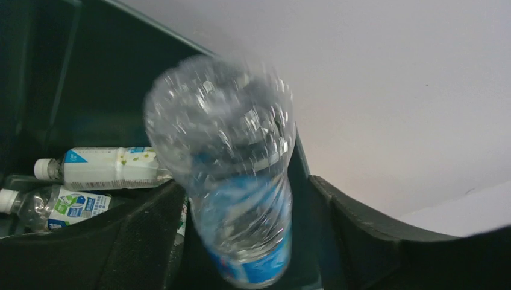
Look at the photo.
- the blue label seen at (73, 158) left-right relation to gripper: left
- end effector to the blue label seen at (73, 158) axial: 14.2 cm
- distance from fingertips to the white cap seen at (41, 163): 37.0 cm
